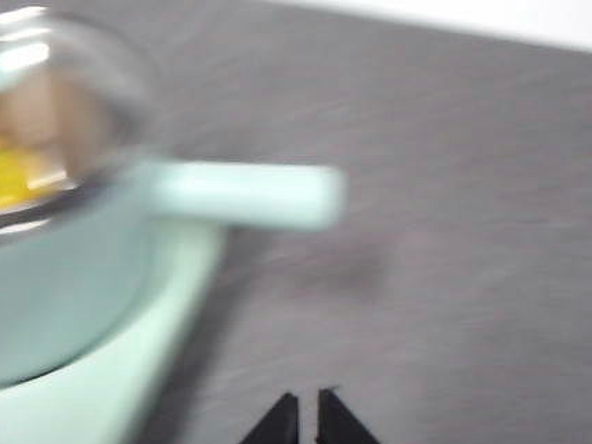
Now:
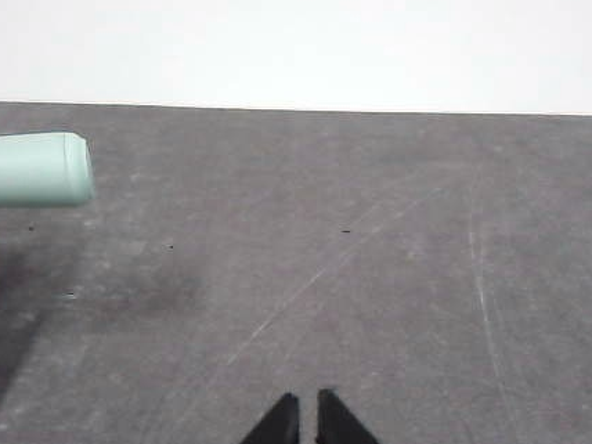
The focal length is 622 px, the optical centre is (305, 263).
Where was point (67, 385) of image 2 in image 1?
[274, 354]
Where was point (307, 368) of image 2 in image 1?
[482, 384]
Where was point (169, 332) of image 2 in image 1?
[360, 315]
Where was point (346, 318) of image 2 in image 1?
[525, 334]
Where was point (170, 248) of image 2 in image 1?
[365, 214]
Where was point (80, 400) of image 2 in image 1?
[285, 373]
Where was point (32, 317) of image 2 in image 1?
[245, 273]
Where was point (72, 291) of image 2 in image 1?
[280, 251]
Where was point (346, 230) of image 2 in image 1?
[538, 221]
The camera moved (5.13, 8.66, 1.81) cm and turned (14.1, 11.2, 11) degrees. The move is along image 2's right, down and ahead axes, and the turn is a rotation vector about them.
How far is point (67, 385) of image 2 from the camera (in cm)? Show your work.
Match in image 1: (274, 354)
Lens distortion: small
Corrected for the turn = (274, 354) rotated by (-14.1, -11.2, -11) degrees = (178, 541)
Shift in y = 541 - 385 = 156 px
Pixels from centre = 541 - 263 = 278 px
Depth = (focal length * move down - pixels from centre * move ahead) / shift = (622 * 8.66 - 278 * 1.81) / 156 = (5386.52 - 503.18) / 156 = 4883.34 / 156 = 31.3 cm
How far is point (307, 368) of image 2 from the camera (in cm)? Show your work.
Match in image 1: (482, 384)
Lens distortion: small
Corrected for the turn = (482, 384) rotated by (-14.1, -11.2, -11) degrees = (400, 518)
Shift in y = 518 - 368 = 150 px
Pixels from centre = 518 - 263 = 255 px
Depth = (focal length * move down - pixels from centre * move ahead) / shift = (622 * 8.66 - 255 * 1.81) / 150 = (5386.52 - 461.55) / 150 = 4924.97 / 150 = 32.8 cm
